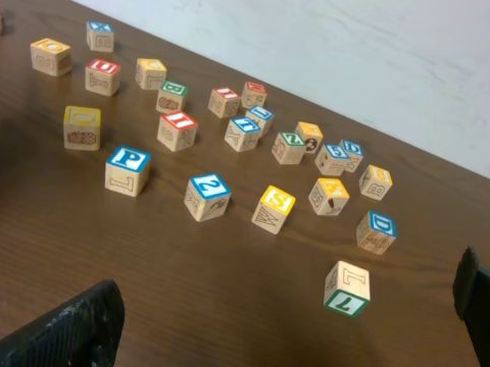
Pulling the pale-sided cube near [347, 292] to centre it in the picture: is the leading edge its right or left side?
Left.
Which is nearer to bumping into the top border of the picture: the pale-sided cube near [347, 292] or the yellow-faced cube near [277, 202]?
The yellow-faced cube.
